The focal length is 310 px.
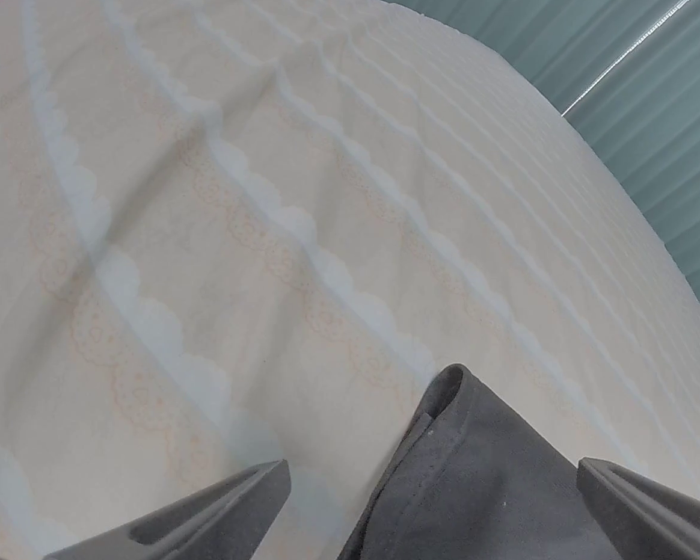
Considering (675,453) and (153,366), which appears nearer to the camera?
(153,366)

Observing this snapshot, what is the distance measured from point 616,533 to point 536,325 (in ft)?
0.55

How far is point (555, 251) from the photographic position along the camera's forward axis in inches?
10.32

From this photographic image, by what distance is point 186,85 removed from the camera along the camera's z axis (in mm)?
186

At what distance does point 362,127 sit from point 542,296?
0.630 ft

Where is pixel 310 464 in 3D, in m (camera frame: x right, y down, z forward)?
(-0.017, 0.066, 0.104)

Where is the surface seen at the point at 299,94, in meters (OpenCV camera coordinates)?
(-0.043, -0.139, 0.224)

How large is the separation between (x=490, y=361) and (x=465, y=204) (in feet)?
0.42

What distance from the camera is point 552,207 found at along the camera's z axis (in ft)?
1.04

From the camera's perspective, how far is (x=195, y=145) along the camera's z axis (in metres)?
0.16

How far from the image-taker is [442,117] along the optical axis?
309mm

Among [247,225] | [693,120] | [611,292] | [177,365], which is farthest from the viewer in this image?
[693,120]

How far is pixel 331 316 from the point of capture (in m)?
0.14

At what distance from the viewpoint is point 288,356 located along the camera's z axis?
124 millimetres

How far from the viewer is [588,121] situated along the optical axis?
99.6 cm

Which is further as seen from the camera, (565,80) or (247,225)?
(565,80)

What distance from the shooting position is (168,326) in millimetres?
112

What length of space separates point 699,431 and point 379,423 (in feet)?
1.72

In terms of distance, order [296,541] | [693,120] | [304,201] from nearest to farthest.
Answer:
[296,541]
[304,201]
[693,120]

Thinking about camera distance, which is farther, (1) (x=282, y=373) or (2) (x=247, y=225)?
(2) (x=247, y=225)

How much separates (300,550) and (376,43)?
494 mm

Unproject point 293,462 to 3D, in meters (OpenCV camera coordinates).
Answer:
(-0.023, 0.064, 0.102)

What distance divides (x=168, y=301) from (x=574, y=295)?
29.8cm
